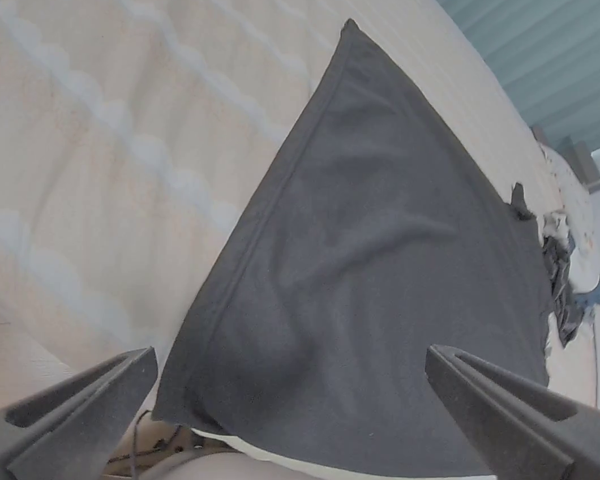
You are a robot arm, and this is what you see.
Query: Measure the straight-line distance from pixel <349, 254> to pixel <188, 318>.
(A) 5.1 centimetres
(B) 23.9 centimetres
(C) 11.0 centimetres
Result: C
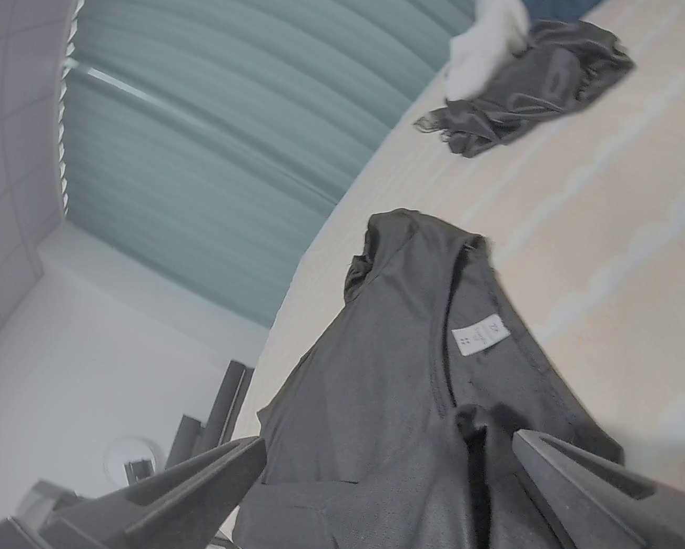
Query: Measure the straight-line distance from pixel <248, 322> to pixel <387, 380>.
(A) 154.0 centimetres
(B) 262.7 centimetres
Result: B
